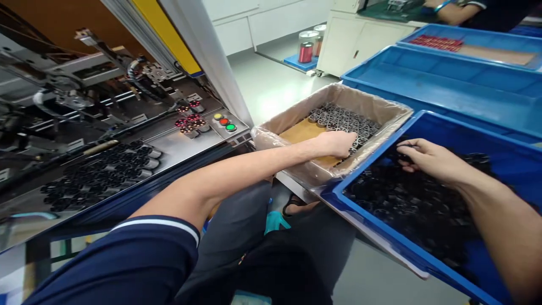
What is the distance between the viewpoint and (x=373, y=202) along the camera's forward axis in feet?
1.038

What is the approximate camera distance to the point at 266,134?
1.087ft

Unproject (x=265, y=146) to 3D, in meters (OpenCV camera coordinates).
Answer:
(-0.019, -0.022, 0.337)

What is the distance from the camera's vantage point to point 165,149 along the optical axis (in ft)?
1.338

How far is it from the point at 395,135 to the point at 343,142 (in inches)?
6.25

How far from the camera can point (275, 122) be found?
0.378 meters

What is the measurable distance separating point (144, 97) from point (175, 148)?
26.5cm

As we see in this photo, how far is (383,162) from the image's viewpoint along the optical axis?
1.454 feet

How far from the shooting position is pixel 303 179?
1.179 ft

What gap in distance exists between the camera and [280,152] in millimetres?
235

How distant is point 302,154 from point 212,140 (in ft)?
1.020

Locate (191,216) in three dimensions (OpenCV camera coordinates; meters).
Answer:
(-0.103, 0.104, 0.165)

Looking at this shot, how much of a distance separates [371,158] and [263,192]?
30.9cm

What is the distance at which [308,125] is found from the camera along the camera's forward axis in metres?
0.476

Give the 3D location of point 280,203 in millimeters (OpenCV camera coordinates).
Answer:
(62, 549, 1095)

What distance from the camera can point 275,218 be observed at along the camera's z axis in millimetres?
825
